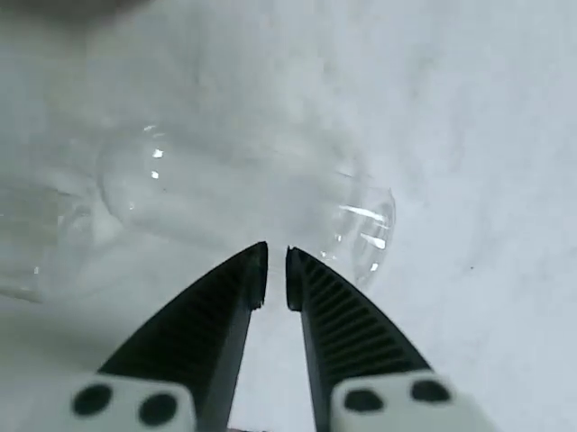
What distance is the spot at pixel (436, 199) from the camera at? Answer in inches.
6.5 inches or so.
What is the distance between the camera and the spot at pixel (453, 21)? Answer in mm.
Approximately 145 millimetres.
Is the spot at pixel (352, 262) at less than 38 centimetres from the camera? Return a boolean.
true
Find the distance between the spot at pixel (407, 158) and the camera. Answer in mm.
Estimated at 159 millimetres.
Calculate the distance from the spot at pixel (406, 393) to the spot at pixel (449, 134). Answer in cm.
My estimate is 10.9 centimetres.
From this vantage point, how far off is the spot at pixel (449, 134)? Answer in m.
Maybe 0.156 metres.
